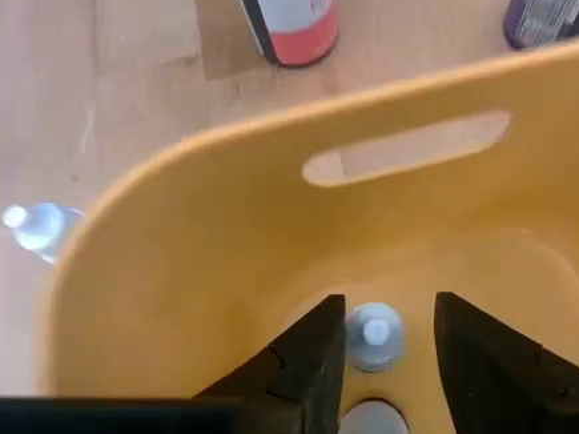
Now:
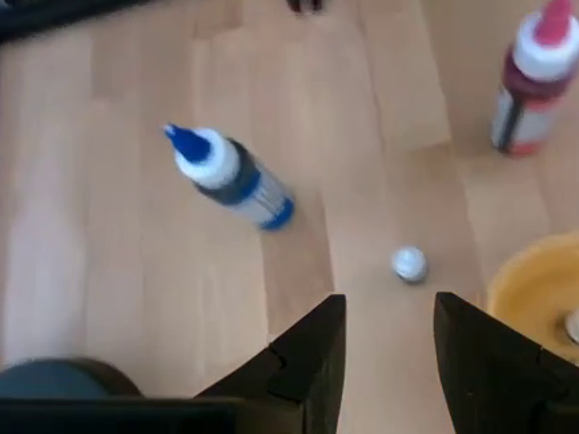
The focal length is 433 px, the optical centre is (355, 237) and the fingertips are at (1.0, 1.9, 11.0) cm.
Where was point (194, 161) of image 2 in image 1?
out of view
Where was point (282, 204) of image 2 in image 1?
out of view
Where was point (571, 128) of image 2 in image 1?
[372, 19]
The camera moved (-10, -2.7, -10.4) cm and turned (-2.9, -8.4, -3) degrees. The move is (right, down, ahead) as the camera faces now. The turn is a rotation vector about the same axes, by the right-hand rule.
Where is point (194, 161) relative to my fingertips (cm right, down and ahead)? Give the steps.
Same point in image 1: out of view, so can't triangulate
Depth ≈ 20.9 cm
Right of the camera = (x - centre x) · depth / focal length = (194 - 355) · 20.9 / 433 = -7.8 cm
Down from the camera = (y - centre y) · depth / focal length = (161 - 237) · 20.9 / 433 = -3.7 cm
Offset = (right, down, depth) - fingertips = (-7.8, -3.7, 20.9) - (1.0, 1.9, 11.0) = (-8.8, -5.6, 9.9) cm
Is that point where the fingertips would close? no
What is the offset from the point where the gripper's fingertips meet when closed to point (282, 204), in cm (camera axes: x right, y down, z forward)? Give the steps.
Same point in image 1: out of view, so can't triangulate
Depth ≈ 27.8 cm
Right of the camera = (x - centre x) · depth / focal length = (282 - 355) · 27.8 / 433 = -4.7 cm
Down from the camera = (y - centre y) · depth / focal length = (204 - 237) · 27.8 / 433 = -2.1 cm
Offset = (right, down, depth) - fingertips = (-4.7, -2.1, 27.8) - (1.0, 1.9, 11.0) = (-5.7, -4.0, 16.8) cm
Is that point where the fingertips would close? no
